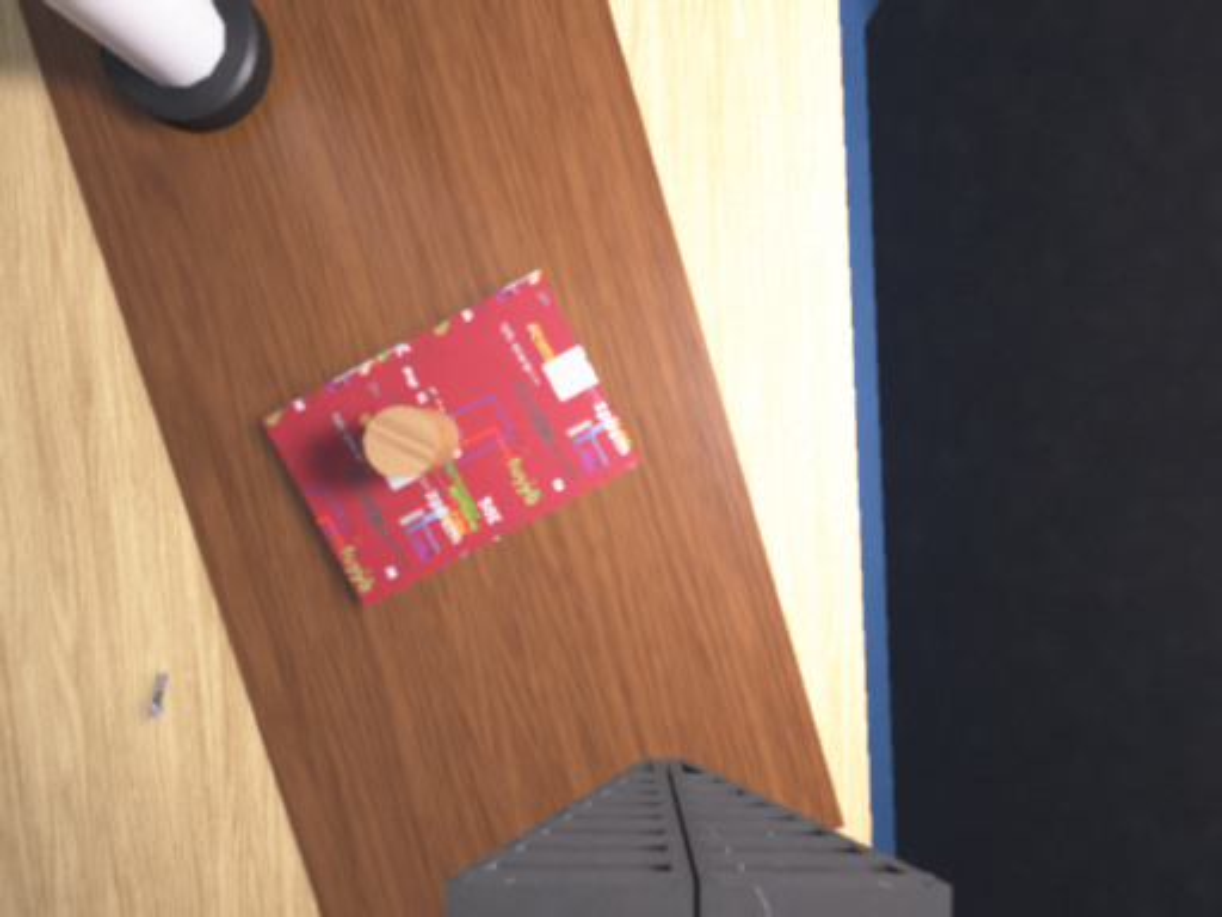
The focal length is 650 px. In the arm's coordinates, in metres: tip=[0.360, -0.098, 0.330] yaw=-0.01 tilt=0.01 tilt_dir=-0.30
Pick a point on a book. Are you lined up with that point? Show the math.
Book: pixel (500, 416)
Where the gripper would land: (629, 550)
Gap right in the image ≈ -0.077 m
Gap up in the image ≈ 0.081 m
Image right, in the arm's axes = (cos(yaw), sin(yaw)) = (cos(-0.01), sin(-0.01)) = (1.000, -0.010)
Image up, in the arm's axes = (-sin(yaw), cos(yaw)) = (0.010, 1.000)
Move = gap right × image right + gap up × image up = -0.077 × (1.000, -0.010) + 0.081 × (0.010, 1.000) = (-0.076, 0.082) m
Goal = tip + move = (0.360, -0.098) + (-0.076, 0.082) = (0.284, -0.016) m
Length of the move = √((-0.076)² + 0.082²) = 0.112 m
Lined up (within 0.02 m)? 0.112 ≥ 0.02, so no
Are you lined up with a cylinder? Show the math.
Cylinder: pixel (411, 440)
Where the gripper would land: (629, 550)
Gap right in the image ≈ -0.114 m
Gap up in the image ≈ 0.068 m
Image right, in the arm's axes = (cos(yaw), sin(yaw)) = (cos(-0.01), sin(-0.01)) = (1.000, -0.010)
Image up, in the arm's axes = (-sin(yaw), cos(yaw)) = (0.010, 1.000)
Move = gap right × image right + gap up × image up = -0.114 × (1.000, -0.010) + 0.068 × (0.010, 1.000) = (-0.113, 0.069) m
Goal = tip + move = (0.360, -0.098) + (-0.113, 0.069) = (0.247, -0.029) m
Length of the move = √((-0.113)² + 0.069²) = 0.132 m
Lined up (within 0.02 m)? 0.132 ≥ 0.02, so no
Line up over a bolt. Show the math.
Bolt: pixel (158, 705)
Where the gripper would land: (629, 550)
Gap right in the image ≈ -0.289 m
Gap up in the image ≈ -0.096 m
Image right, in the arm's axes = (cos(yaw), sin(yaw)) = (cos(-0.01), sin(-0.01)) = (1.000, -0.010)
Image up, in the arm's axes = (-sin(yaw), cos(yaw)) = (0.010, 1.000)
Move = gap right × image right + gap up × image up = -0.289 × (1.000, -0.010) + (-0.096) × (0.010, 1.000) = (-0.290, -0.093) m
Goal = tip + move = (0.360, -0.098) + (-0.290, -0.093) = (0.070, -0.191) m
Length of the move = √((-0.290)² + (-0.093)²) = 0.305 m
Lined up before the move (within 0.02 m)? 0.305 ≥ 0.02, so no
